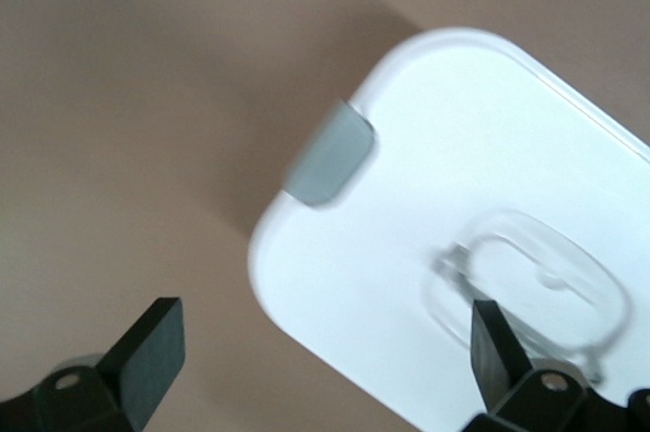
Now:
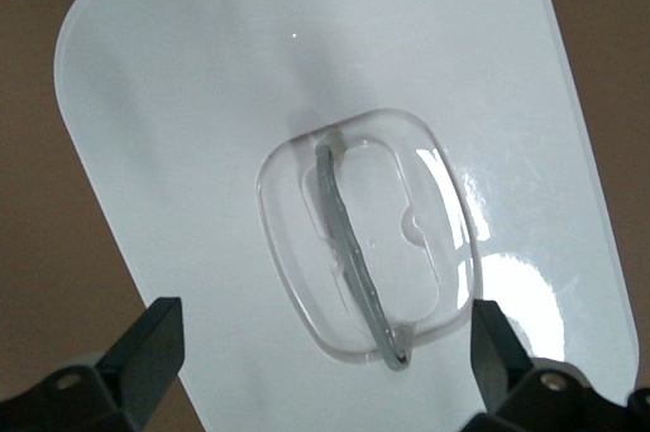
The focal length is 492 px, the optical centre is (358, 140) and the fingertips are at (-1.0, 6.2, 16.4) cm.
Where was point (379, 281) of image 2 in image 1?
[548, 328]
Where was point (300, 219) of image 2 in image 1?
[467, 314]
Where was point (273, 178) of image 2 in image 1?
[435, 297]
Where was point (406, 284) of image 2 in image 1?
[571, 320]
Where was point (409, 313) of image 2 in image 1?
[584, 337]
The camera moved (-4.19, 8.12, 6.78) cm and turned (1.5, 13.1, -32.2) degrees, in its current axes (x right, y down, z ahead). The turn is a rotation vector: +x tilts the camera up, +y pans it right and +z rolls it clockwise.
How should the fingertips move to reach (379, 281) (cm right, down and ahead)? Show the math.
Match in image 1: (548, 328)
Lens distortion: small
Corrected for the turn = (548, 328) rotated by (-1.5, -13.1, 32.2) degrees = (307, 376)
Disparity in y = 376 - 281 = 95 px
Pixels from centre = 376 - 140 = 236 px
Depth = (focal length * move down - pixels from centre * move ahead) / disparity = (492 * 8.12 - 236 * 6.78) / 95 = (3995.04 - 1600.08) / 95 = 2394.96 / 95 = 25.2 cm
Right of the camera = (x - centre x) * depth / focal length = (379 - 358) * 25.2 / 492 = 1.1 cm
Down from the camera = (y - centre y) * depth / focal length = (281 - 140) * 25.2 / 492 = 7.2 cm
Offset = (right, down, depth) - fingertips = (1.1, 7.2, 25.2) - (-1.0, 6.2, 16.4) = (2.1, 1.0, 8.8) cm
Between the fingers? no
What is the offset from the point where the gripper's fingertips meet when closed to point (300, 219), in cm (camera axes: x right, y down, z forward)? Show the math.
Match in image 1: (467, 314)
Lens distortion: small
Corrected for the turn = (467, 314) rotated by (-1.5, -13.1, 32.2) degrees = (246, 329)
Disparity in y = 329 - 219 = 110 px
Pixels from centre = 329 - 140 = 189 px
Depth = (focal length * move down - pixels from centre * move ahead) / disparity = (492 * 8.12 - 189 * 6.78) / 110 = (3995.04 - 1281.42) / 110 = 2713.62 / 110 = 24.7 cm
Right of the camera = (x - centre x) * depth / focal length = (300 - 358) * 24.7 / 492 = -2.9 cm
Down from the camera = (y - centre y) * depth / focal length = (219 - 140) * 24.7 / 492 = 4.0 cm
Offset = (right, down, depth) - fingertips = (-2.9, 4.0, 24.7) - (-1.0, 6.2, 16.4) = (-1.9, -2.2, 8.3) cm
Between the fingers? no
